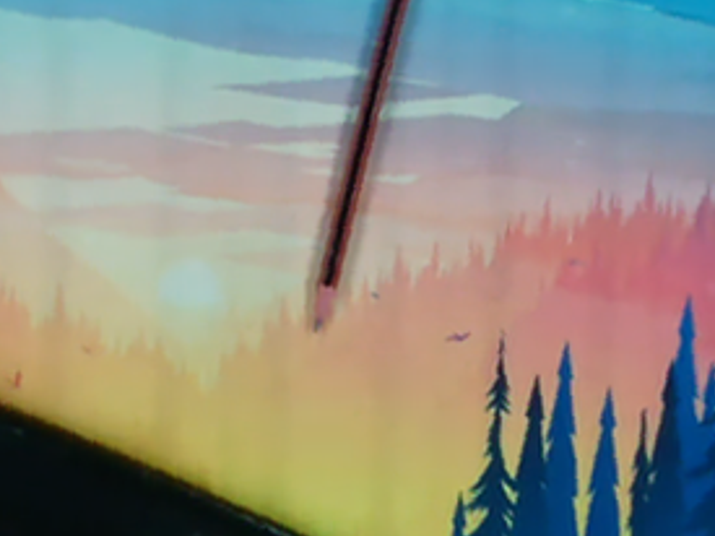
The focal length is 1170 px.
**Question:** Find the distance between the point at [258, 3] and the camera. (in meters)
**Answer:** 0.424 meters

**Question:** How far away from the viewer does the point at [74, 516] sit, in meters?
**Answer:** 0.420 meters

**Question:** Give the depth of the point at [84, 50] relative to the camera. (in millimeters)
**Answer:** 423 millimeters

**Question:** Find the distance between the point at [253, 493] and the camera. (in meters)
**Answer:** 0.433 meters

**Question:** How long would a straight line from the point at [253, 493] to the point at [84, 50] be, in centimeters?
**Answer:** 17.1 centimeters

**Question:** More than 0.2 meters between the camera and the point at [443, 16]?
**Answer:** Yes

